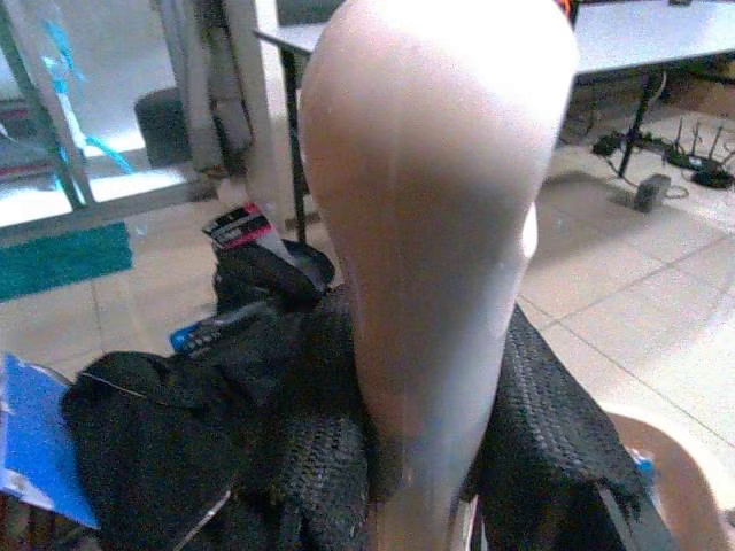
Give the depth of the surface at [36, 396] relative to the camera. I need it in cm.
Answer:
66.9
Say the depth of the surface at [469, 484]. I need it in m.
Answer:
0.067
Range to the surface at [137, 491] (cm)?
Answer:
54.5
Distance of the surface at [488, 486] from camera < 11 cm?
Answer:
yes
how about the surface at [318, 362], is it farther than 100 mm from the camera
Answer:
no
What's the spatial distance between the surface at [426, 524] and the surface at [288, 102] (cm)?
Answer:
110.2
